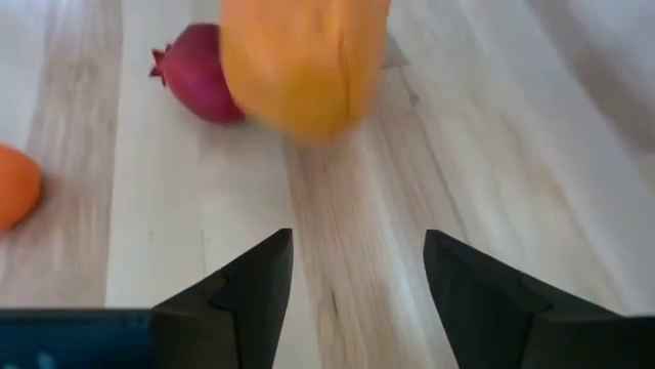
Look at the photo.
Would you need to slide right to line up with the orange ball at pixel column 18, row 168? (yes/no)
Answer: no
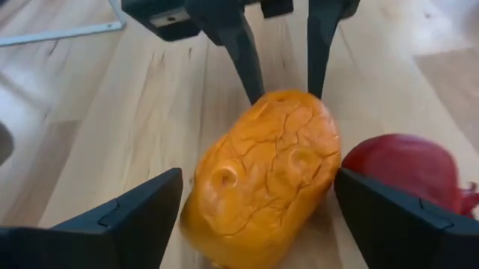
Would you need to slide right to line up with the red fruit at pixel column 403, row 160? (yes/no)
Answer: yes
